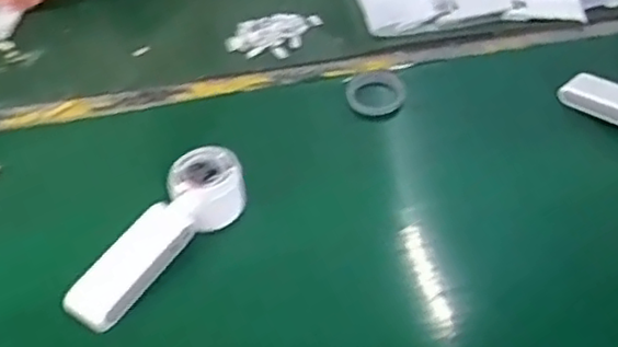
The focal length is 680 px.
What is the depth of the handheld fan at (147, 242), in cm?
56.7
